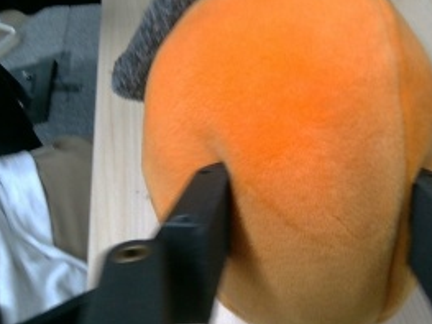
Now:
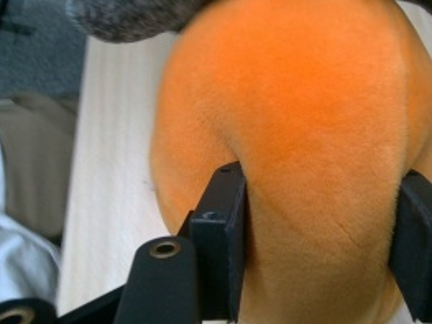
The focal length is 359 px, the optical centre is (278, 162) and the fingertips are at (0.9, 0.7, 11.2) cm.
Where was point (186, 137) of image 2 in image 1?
[168, 140]
